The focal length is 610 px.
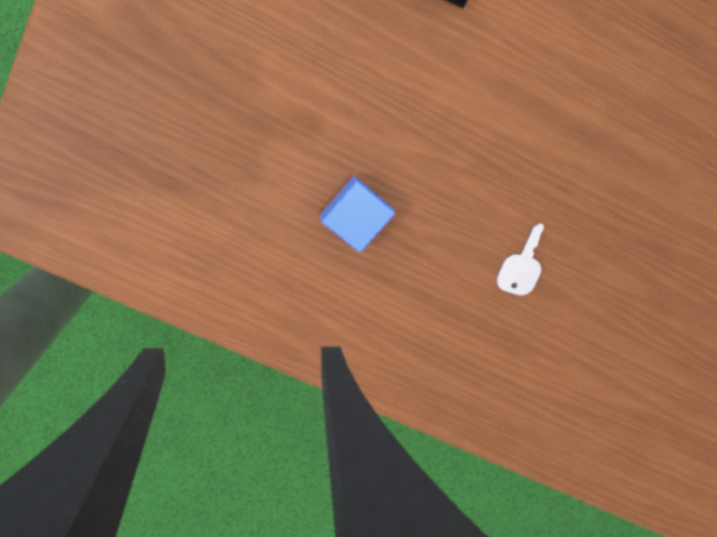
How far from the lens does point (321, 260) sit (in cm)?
34.9

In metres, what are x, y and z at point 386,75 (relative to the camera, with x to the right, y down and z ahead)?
(0.014, -0.101, 0.320)

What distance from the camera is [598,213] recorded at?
36.0cm

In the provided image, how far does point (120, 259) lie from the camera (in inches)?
13.19

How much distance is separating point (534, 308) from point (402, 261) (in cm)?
8.6

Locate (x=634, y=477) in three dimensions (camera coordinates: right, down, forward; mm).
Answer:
(179, 137, 424)

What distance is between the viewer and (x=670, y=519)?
1.438 feet

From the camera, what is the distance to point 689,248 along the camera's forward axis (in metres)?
0.37

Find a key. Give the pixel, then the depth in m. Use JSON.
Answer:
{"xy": [521, 266], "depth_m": 0.361}

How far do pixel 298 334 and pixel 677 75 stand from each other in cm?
24.8

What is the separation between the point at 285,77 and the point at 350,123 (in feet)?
0.14

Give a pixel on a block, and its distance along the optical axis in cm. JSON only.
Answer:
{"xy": [357, 213], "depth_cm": 32.6}

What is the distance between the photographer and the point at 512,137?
339 mm

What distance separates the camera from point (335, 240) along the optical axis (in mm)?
347

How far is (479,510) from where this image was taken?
146.1cm

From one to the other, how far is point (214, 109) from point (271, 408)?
1076 mm
